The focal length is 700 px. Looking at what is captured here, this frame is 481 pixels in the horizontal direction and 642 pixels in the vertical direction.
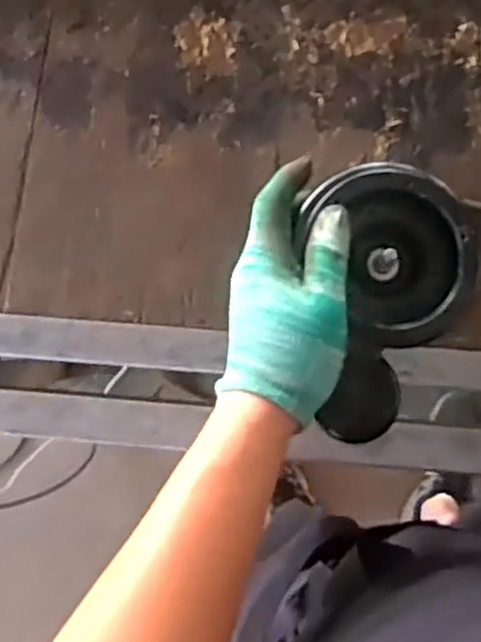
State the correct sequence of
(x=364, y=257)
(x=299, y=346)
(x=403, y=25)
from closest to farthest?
(x=299, y=346) → (x=364, y=257) → (x=403, y=25)

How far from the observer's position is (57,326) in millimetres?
636

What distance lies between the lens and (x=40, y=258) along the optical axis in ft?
2.12

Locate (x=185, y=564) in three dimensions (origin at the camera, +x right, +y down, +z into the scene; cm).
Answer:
(-2.6, 11.5, 39.0)

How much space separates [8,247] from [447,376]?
40.4 centimetres

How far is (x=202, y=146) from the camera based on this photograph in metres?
0.64

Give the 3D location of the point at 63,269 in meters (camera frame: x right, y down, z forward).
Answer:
(-0.158, -0.049, 0.644)

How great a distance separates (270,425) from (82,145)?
358 mm

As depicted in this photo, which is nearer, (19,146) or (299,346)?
(299,346)

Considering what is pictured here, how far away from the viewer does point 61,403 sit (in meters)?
0.62

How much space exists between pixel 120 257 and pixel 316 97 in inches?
9.13

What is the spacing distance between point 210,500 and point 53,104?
42.0cm

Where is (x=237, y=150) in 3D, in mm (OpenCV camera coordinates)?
(-3, -156, 634)

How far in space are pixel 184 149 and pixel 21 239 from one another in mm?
169

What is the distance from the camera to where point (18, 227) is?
65.0 cm

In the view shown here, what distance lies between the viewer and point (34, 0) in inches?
25.55

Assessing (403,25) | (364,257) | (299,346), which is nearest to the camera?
(299,346)

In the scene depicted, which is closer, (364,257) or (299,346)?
(299,346)

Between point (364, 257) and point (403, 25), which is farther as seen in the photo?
point (403, 25)

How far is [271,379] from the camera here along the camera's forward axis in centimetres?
41.6

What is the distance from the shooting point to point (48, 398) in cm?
62.6

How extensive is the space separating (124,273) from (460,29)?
39.0 centimetres

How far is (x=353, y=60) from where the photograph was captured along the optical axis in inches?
24.76
